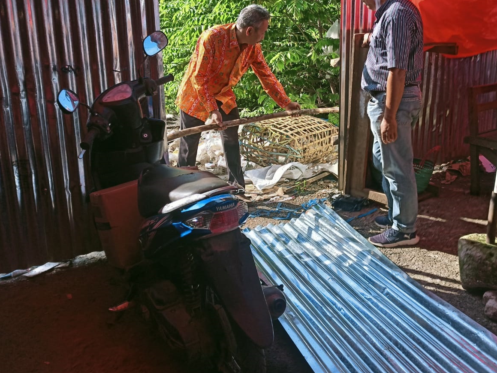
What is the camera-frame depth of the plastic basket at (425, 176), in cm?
494.9
